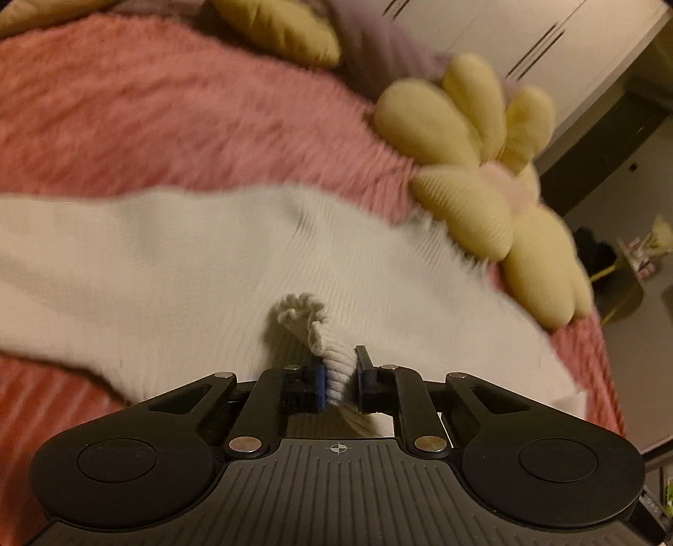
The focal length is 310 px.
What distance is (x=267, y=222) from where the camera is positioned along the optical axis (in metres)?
0.217

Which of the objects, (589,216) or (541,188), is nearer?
(589,216)

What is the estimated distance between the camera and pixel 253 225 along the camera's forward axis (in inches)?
8.29

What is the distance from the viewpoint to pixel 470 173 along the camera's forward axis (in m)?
0.369

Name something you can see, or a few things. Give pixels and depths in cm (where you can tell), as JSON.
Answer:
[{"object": "pink fuzzy bedspread", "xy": [168, 117], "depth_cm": 23.4}, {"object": "white ribbed knit garment", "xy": [168, 261], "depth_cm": 16.4}, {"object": "yellow flower-shaped cushion", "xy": [483, 177]}]

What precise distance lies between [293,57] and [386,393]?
1.837 ft

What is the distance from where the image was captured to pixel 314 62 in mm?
469

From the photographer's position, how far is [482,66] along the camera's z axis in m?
0.420

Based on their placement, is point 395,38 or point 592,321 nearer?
point 395,38

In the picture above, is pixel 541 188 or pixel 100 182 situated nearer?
pixel 100 182

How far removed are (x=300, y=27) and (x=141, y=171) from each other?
0.426 m

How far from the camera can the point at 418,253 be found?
0.286m

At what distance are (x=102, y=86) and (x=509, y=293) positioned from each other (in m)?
0.548

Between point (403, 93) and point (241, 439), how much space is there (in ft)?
1.630

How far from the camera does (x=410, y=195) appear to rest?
368 mm

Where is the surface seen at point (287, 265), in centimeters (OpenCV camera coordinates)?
(-3.3, -0.8, 20.4)

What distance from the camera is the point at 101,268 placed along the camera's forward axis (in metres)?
0.139

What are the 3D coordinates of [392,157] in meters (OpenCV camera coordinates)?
(0.077, -0.172, 0.419)
